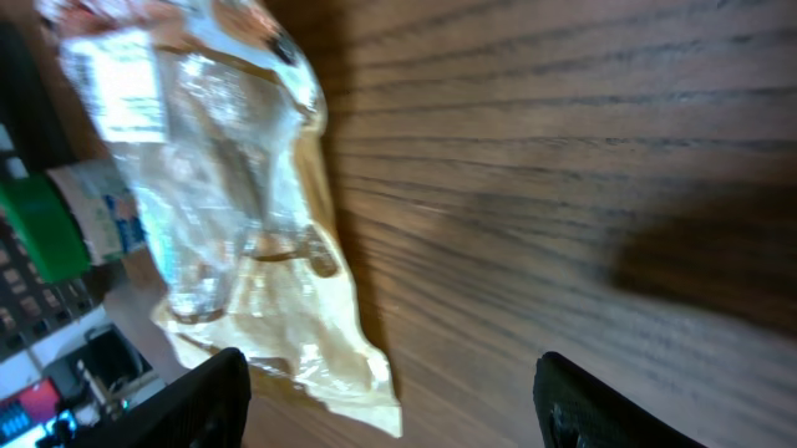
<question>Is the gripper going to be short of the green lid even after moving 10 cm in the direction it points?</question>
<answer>Yes.</answer>
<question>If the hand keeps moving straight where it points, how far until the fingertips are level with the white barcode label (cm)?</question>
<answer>9 cm.</answer>
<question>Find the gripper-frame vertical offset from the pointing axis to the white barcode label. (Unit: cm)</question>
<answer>6 cm up.</answer>
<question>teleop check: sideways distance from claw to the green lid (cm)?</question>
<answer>21 cm left.</answer>
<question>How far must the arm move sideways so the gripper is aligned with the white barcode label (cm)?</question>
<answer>11 cm left.</answer>
